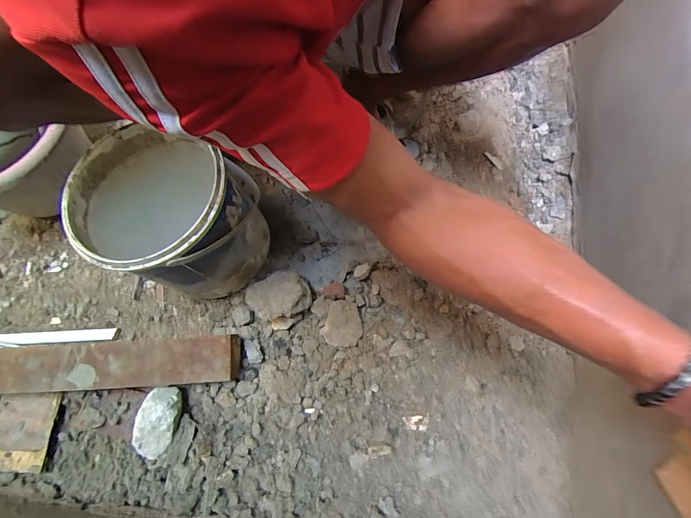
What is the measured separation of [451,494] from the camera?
0.438 m

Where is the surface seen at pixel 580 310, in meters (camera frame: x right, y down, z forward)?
(0.161, 0.035, 0.242)

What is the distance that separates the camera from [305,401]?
465mm

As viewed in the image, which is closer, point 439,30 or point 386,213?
point 386,213

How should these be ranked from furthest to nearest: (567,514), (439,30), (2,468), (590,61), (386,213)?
(590,61), (2,468), (567,514), (439,30), (386,213)

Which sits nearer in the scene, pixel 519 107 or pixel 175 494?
pixel 175 494

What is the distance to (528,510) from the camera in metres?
0.414

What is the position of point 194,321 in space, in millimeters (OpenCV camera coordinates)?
(-224, 93, 526)

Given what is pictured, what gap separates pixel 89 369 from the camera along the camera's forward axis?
1.453 feet

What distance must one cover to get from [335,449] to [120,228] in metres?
0.382

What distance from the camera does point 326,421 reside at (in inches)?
18.13

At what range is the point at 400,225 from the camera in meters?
0.284

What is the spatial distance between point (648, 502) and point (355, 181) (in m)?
0.382

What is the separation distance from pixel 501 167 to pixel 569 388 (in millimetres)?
347

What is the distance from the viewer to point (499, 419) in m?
0.466

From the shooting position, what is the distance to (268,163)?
25.4 cm

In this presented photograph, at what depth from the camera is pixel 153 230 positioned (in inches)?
17.83

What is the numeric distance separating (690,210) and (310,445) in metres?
0.477

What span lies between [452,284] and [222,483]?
379 millimetres

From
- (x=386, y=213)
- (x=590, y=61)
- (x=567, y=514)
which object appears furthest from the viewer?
(x=590, y=61)

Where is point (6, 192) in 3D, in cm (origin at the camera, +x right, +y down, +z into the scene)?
(-44.3, -8.6, 46.2)

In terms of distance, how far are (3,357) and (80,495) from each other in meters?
0.198

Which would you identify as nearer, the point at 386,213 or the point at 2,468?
the point at 386,213
